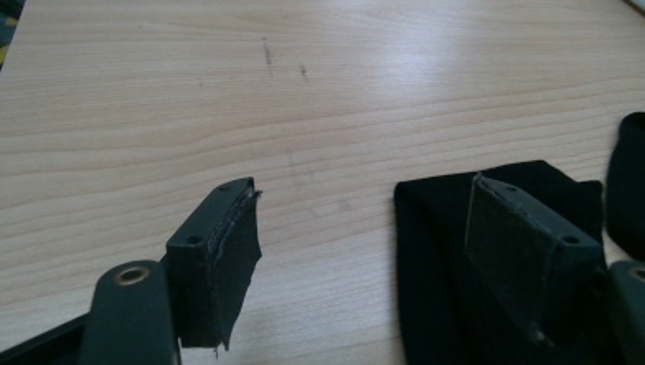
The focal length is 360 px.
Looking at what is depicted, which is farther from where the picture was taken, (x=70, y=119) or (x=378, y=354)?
(x=70, y=119)

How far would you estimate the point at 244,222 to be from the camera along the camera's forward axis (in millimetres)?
92

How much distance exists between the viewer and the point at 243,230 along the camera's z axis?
0.090m

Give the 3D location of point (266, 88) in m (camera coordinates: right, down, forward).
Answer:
(-0.034, -0.057, 0.216)

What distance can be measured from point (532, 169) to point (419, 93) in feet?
0.265

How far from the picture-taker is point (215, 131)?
0.192 meters

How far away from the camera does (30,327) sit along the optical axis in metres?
0.129

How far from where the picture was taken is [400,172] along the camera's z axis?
19.1 cm

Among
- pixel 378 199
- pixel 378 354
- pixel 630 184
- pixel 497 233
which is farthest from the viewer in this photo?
pixel 630 184

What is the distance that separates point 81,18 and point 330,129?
0.594 feet

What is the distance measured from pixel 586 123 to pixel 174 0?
0.975 feet

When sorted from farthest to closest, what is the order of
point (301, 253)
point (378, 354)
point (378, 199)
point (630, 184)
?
point (630, 184) → point (378, 199) → point (301, 253) → point (378, 354)

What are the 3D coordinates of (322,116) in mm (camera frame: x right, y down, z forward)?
(0, -38, 208)

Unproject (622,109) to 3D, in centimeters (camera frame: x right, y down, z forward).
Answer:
(21.0, -5.1, 24.7)

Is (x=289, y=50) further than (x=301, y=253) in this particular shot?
Yes

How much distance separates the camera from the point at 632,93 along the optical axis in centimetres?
26.0

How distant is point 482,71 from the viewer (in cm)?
25.3

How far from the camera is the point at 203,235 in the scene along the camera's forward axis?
73 mm

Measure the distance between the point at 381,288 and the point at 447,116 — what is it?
0.399 ft

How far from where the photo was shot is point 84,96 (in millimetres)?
195

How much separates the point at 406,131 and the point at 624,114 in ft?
0.539

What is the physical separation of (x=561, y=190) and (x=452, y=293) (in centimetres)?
8.6

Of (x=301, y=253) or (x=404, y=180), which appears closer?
(x=301, y=253)
